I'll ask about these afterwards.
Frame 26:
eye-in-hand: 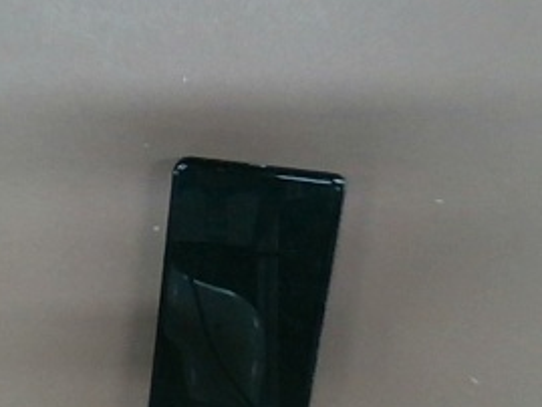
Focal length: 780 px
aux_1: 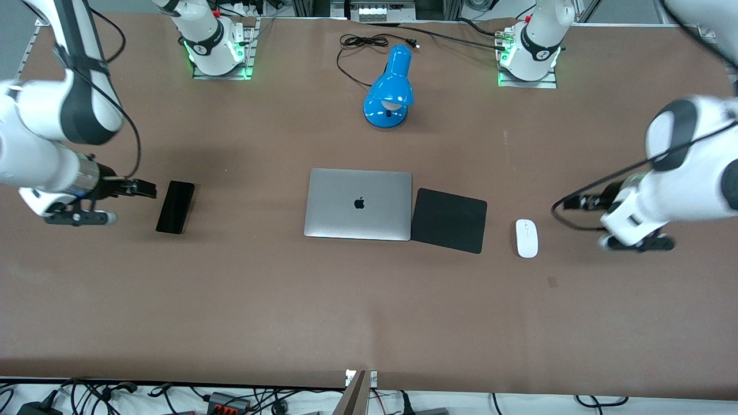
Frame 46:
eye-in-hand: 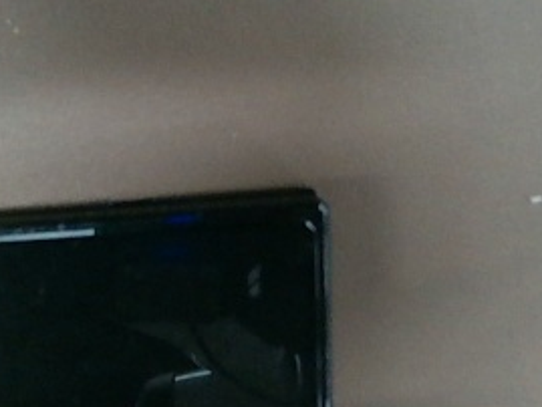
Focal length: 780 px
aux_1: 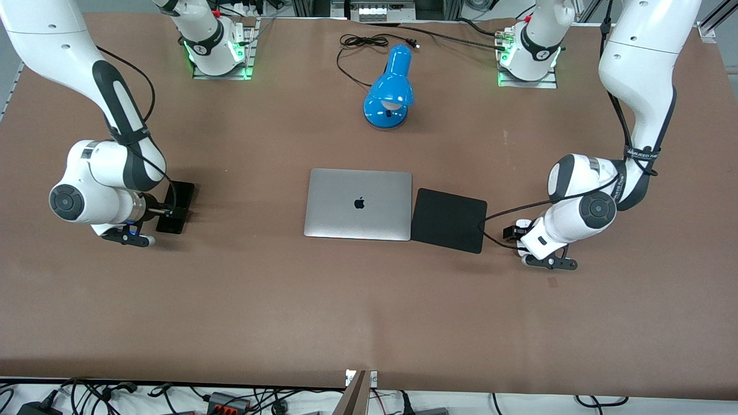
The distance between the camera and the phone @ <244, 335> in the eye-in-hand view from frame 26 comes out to 340 mm.
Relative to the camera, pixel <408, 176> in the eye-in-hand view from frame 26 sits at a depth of 338 mm.
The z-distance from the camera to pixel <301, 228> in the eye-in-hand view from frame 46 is 146 mm.
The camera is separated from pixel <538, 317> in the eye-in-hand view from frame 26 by 357 mm.
